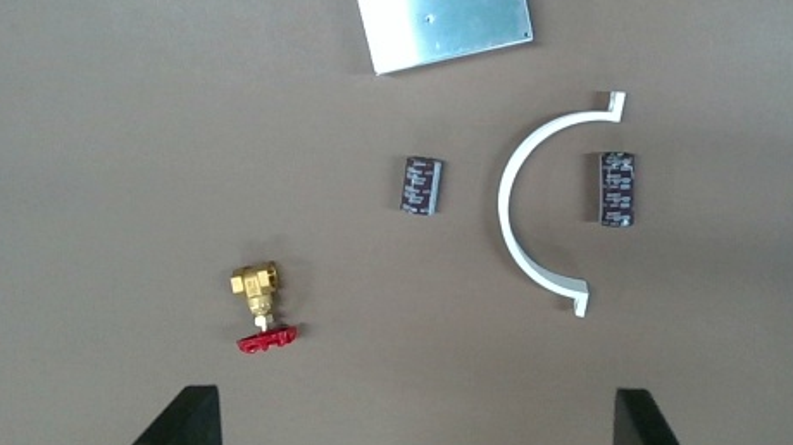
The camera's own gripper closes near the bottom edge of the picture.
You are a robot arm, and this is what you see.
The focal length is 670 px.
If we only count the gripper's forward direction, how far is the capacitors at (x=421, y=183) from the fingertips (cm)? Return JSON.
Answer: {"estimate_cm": 40.5}
